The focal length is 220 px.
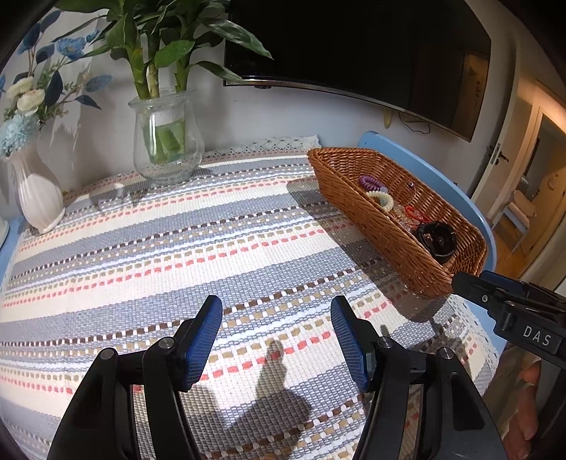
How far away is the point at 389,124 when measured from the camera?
523 mm

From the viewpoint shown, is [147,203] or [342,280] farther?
[147,203]

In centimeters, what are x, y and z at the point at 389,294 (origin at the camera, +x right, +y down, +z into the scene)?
(12.8, 6.1, 22.4)

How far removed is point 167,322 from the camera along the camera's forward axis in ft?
0.582

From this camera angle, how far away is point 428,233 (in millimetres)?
260

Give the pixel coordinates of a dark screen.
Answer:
(354, 46)

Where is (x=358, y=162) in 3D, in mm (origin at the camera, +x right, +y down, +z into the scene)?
(148, -147, 367)

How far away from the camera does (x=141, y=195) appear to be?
308mm

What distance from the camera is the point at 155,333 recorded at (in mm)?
167

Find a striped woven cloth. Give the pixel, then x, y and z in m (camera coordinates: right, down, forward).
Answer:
(177, 248), at (-0.120, 0.007, 0.241)

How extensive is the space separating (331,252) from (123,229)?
28.6 centimetres

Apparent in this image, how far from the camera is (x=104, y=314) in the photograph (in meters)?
0.167

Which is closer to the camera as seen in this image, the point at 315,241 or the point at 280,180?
the point at 315,241

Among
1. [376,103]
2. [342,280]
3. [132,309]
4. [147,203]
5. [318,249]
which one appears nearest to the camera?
[132,309]

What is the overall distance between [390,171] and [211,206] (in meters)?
0.324

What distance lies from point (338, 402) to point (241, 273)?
160 millimetres

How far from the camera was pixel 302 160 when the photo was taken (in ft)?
1.421

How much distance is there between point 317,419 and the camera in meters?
0.131

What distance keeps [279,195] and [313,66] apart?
0.230 meters
